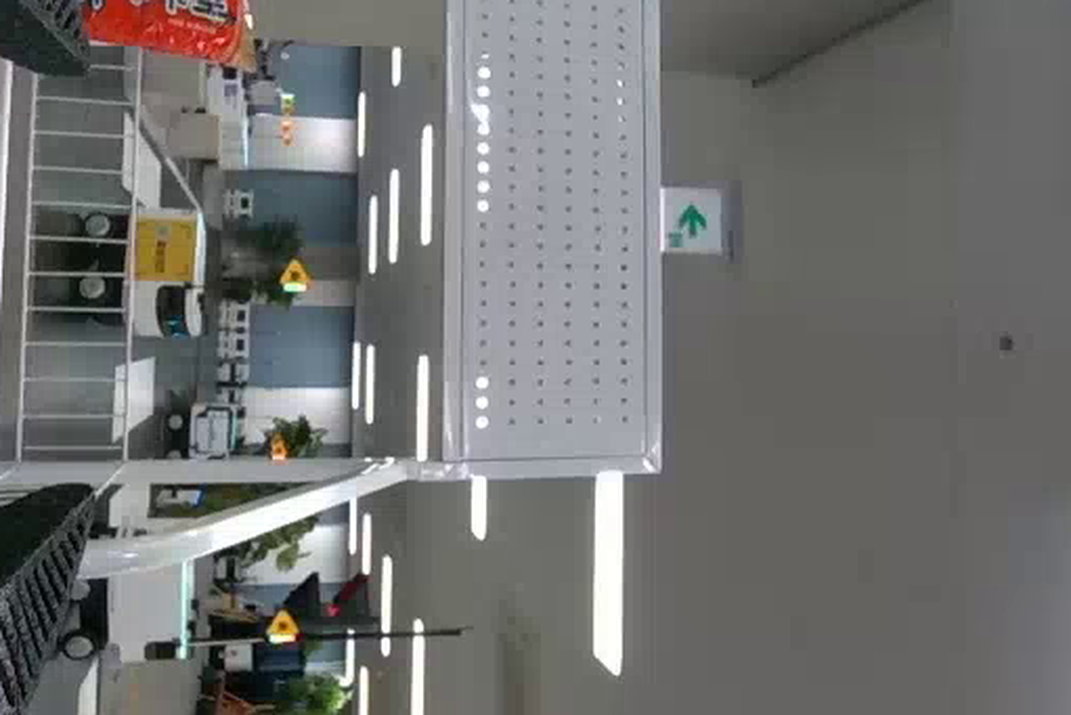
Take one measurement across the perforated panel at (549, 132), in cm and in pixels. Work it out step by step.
Real size ~ 18.9 cm
Edge pixels: (447, 132), (659, 132)
Apparent size = 659 - 447 = 212 px
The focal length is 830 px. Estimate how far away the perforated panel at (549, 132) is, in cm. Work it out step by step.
Distance = focal length * real size / apparent size = 830 * 18.9 / 212 = 74.0 cm
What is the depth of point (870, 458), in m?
2.092
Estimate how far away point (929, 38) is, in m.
1.958
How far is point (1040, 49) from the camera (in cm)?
165.8
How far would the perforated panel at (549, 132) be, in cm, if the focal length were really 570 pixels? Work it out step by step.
Distance = focal length * real size / apparent size = 570 * 18.9 / 212 = 50.8 cm
